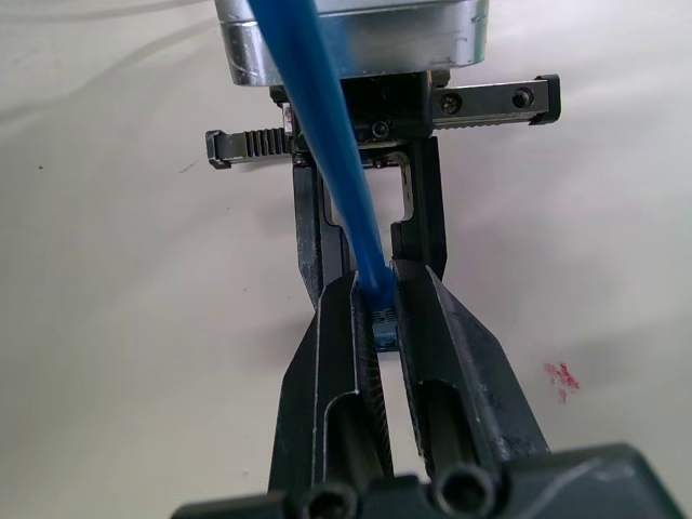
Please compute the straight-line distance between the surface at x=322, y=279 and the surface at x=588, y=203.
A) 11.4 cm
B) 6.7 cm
A
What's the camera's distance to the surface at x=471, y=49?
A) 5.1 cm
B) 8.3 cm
B
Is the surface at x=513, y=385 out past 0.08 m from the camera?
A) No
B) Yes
A
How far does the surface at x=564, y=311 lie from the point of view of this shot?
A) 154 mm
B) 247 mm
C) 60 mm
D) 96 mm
A
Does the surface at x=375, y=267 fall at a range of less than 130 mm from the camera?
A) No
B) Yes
B
